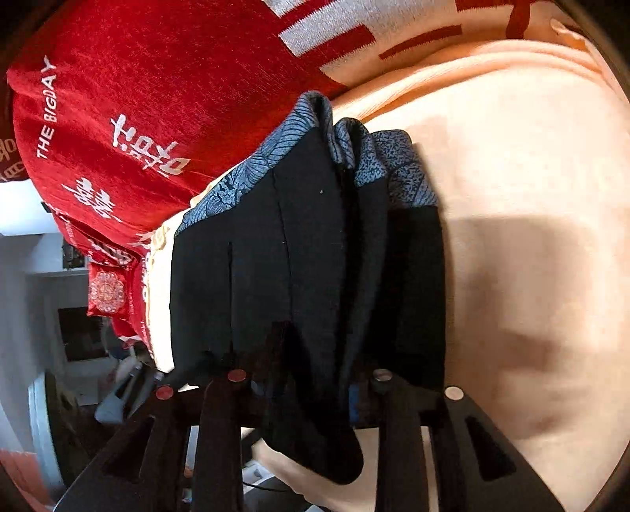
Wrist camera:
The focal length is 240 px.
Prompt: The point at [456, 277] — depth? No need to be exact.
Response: 5 in

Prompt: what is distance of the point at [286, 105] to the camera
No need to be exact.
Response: 7 in

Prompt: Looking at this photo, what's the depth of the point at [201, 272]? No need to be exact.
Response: 8 in

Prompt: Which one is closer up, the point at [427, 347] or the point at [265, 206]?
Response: the point at [427, 347]

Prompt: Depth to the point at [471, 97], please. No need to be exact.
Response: 4 in

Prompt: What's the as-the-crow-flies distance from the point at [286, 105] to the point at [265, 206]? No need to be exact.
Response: 5 in

